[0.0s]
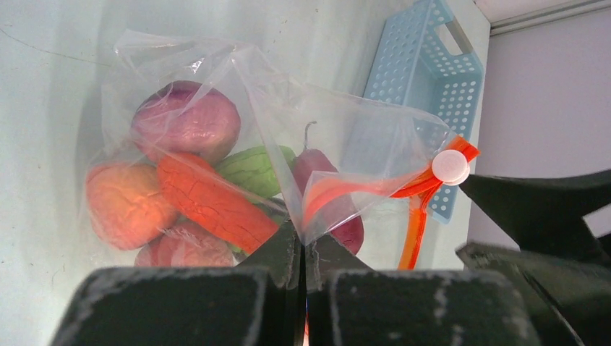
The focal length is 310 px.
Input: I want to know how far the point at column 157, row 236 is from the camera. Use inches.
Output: 9.1 in
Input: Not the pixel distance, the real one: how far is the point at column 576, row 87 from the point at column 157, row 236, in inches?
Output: 35.3 in
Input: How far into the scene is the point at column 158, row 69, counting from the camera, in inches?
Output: 10.9 in
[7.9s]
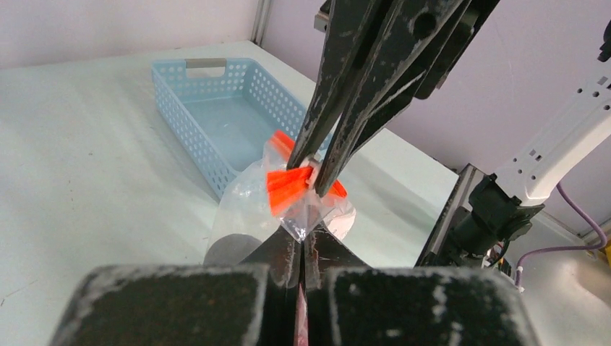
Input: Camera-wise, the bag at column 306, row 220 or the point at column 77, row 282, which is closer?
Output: the bag at column 306, row 220
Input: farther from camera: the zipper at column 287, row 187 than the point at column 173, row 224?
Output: no
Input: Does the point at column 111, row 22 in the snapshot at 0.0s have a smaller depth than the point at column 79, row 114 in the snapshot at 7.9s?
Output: yes
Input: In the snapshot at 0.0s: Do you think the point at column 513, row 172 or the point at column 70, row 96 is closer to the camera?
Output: the point at column 70, row 96
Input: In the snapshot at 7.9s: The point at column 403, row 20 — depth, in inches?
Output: 4.3 in
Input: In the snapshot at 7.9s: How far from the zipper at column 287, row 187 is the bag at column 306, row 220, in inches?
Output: 0.8 in
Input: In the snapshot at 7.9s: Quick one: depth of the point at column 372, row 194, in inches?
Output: 22.9 in
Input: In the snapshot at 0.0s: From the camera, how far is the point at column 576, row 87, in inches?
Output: 27.4 in
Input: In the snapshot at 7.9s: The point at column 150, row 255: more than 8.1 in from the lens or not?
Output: yes
